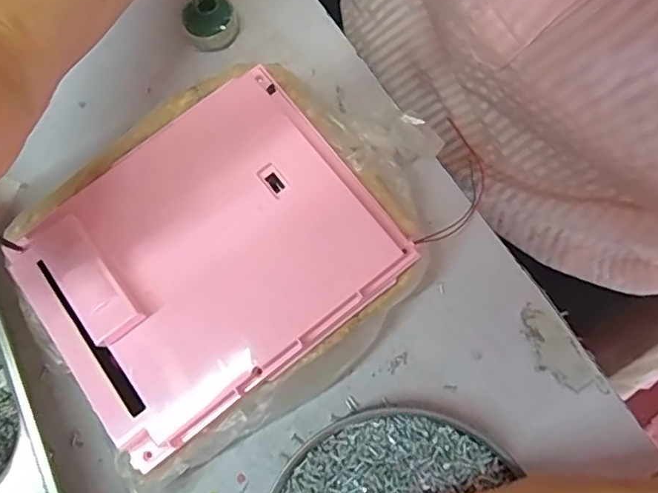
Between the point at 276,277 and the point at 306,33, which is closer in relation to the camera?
the point at 276,277

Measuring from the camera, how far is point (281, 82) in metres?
0.296

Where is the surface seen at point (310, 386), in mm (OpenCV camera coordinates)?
(-10, 65, 273)

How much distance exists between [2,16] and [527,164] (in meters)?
0.287

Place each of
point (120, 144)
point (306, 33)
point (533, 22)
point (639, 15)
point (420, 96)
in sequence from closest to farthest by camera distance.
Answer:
point (639, 15) → point (533, 22) → point (120, 144) → point (306, 33) → point (420, 96)

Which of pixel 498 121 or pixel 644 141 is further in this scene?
pixel 498 121

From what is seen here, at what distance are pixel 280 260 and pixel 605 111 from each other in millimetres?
153

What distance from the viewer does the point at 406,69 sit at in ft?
1.224

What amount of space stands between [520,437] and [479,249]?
9.8 centimetres

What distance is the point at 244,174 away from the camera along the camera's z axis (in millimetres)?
265

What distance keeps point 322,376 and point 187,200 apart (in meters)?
0.105

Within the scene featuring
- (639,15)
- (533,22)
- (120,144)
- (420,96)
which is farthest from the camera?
(420,96)

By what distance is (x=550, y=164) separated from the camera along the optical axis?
0.336 metres

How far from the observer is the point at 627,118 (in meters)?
0.238

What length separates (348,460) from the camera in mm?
289

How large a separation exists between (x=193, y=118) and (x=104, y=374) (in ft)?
0.415

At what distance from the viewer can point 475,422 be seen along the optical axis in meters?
0.306

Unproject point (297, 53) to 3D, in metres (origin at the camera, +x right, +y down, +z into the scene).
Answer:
(-0.020, -0.119, 0.338)

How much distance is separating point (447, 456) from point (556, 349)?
0.082 meters

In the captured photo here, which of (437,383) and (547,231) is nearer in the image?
(437,383)

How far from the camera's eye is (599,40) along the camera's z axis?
0.223m

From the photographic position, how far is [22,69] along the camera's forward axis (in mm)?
184

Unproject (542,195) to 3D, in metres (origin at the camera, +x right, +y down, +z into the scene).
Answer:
(0.132, -0.033, 0.364)
